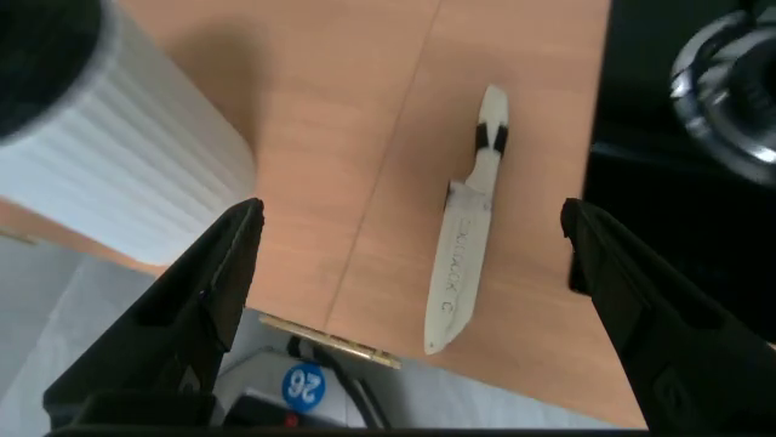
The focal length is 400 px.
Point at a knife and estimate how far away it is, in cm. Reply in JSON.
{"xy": [468, 231], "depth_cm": 37.2}
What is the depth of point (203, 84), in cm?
47.8
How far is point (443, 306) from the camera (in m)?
0.355
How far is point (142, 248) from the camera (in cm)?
35.6
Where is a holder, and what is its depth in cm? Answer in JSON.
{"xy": [121, 158], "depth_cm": 26.8}
